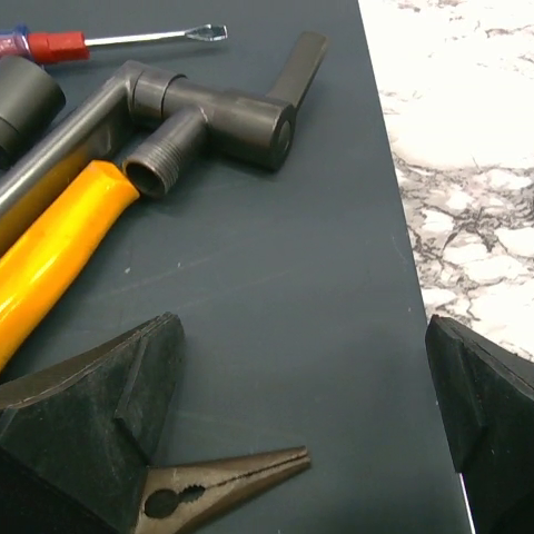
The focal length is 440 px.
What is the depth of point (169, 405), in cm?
14.9
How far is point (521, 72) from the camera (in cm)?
34.3
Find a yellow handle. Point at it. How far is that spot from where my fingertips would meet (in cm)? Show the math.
Where the fingertips would meet: at (303, 327), depth ≈ 14.9 cm
Yellow handle: at (11, 299), depth ≈ 14.3 cm
Forward = object depth - fingertip depth = 14.3 - 14.9 = -0.6 cm
Right of the fingertips ≈ -9.7 cm
Down from the fingertips ≈ -1.0 cm
Straight-line distance = √(forward² + right² + down²) = √((-0.6)² + (-9.7)² + (-1.0)²) = 9.8 cm
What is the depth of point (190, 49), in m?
0.25
